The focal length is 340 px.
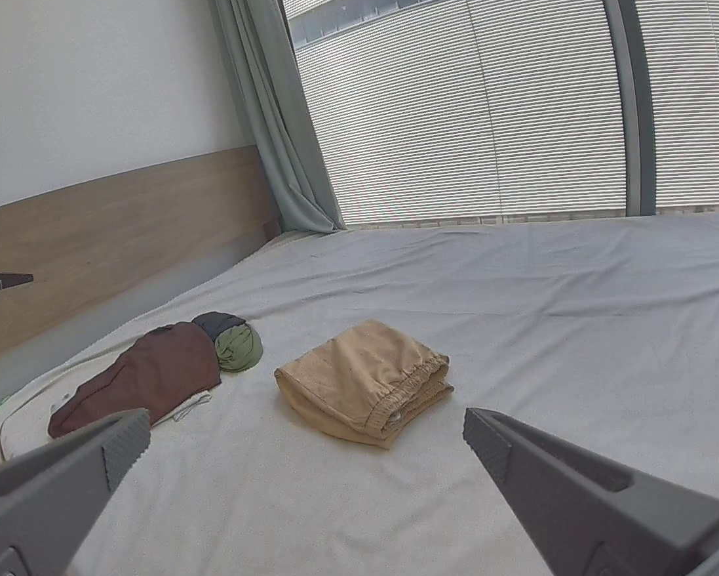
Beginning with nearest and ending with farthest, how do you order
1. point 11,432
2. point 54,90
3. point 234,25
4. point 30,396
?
point 11,432 → point 30,396 → point 54,90 → point 234,25

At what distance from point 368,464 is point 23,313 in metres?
0.995

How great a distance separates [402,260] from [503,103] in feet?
2.505

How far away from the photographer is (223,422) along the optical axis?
1.832 ft

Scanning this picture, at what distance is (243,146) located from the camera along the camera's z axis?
1524mm

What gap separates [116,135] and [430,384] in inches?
49.57

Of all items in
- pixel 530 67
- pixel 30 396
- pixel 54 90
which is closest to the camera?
pixel 30 396

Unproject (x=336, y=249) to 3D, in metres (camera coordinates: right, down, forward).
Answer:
(-0.089, -0.150, 1.341)

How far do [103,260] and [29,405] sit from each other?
0.518 m

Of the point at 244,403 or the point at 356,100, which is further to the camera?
the point at 356,100

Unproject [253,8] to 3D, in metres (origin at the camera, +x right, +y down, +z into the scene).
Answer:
(-0.439, -1.254, 1.172)

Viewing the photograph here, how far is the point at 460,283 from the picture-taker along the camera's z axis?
35.18 inches

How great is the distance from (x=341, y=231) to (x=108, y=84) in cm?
116.4

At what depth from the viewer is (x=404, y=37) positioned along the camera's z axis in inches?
47.05

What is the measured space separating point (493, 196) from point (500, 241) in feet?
1.094

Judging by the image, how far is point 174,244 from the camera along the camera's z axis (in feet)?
3.818

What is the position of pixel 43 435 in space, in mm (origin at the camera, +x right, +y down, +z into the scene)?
(-638, 339, 503)

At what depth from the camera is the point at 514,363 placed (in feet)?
1.898

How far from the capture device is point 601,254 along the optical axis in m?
0.870

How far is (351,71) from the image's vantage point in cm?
131.7

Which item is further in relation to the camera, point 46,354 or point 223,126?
point 223,126

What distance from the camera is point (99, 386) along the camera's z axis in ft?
1.932
